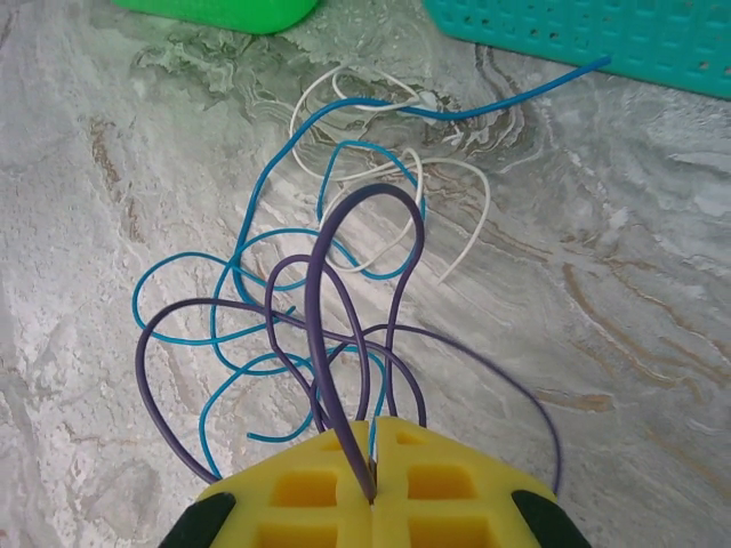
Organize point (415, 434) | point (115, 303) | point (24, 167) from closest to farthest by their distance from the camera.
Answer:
point (415, 434) < point (115, 303) < point (24, 167)

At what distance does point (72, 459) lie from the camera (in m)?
0.200

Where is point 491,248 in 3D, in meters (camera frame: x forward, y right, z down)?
(0.179, 0.050, -0.011)

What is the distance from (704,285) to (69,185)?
33.5 cm

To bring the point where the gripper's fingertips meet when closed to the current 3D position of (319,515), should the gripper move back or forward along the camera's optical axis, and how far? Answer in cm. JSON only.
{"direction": "back", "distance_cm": 3.4}

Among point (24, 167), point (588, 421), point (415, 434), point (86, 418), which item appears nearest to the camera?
point (415, 434)

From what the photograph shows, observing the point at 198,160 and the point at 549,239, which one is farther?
the point at 198,160

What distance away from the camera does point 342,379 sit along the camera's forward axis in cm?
17.7

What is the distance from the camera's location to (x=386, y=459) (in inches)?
2.89

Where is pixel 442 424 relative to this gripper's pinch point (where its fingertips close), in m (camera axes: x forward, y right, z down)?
(0.066, 0.026, 0.018)

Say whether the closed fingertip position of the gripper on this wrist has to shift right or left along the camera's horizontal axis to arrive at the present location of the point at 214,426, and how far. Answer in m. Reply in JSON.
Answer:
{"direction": "left", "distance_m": 0.065}

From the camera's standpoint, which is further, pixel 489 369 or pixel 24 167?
pixel 24 167

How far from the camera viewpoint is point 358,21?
0.256 m

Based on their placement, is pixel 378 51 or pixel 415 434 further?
pixel 378 51

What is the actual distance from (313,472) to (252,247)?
158mm

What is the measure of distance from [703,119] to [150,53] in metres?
0.328

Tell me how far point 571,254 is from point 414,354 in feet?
0.233

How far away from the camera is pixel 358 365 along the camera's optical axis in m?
0.177

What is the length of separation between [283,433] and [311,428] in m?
0.012

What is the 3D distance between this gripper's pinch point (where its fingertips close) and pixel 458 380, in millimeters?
77

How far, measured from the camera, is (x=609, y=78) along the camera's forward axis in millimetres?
193

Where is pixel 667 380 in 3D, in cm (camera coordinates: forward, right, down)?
(14.3, 9.8, 3.5)

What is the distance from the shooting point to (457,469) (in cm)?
7.1

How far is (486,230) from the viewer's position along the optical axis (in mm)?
183

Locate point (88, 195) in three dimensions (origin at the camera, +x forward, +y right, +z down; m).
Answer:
(0.269, -0.170, -0.048)

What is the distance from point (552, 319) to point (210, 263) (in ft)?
0.516

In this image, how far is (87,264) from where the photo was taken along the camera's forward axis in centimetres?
24.6
